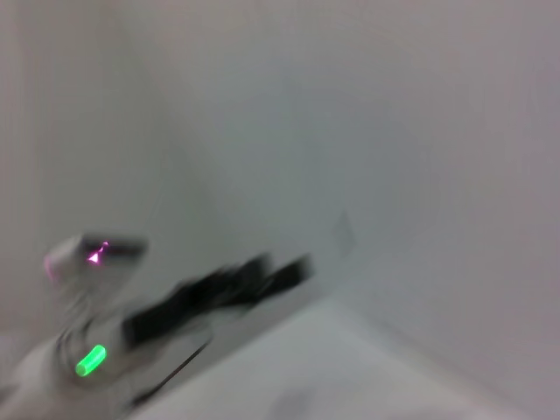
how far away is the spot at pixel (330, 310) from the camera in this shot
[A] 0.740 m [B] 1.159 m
A
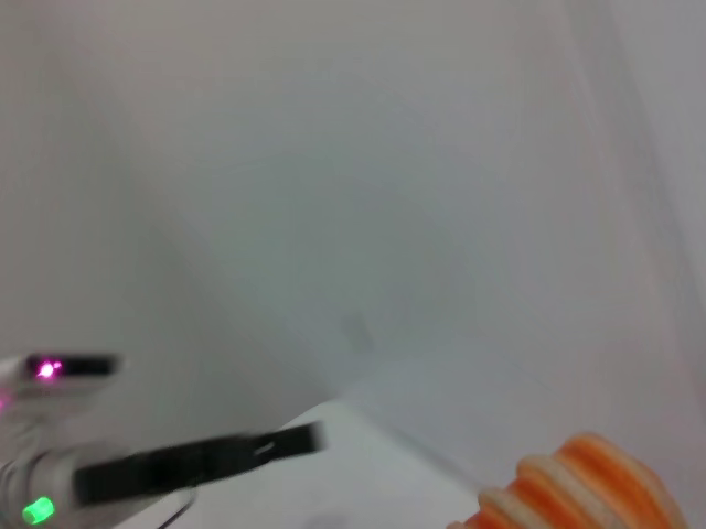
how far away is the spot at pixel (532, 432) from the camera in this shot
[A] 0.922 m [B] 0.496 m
B
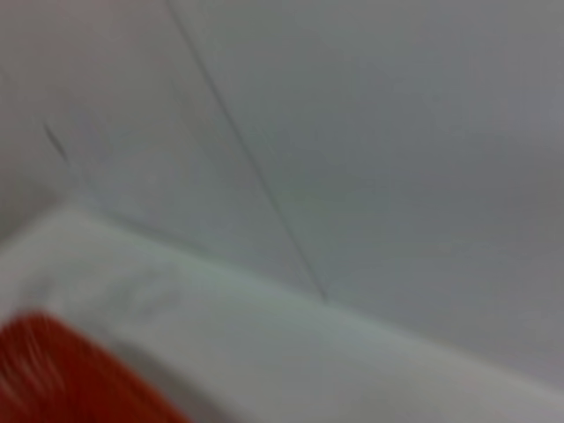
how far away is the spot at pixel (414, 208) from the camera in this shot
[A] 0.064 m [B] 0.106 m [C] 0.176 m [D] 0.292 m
D
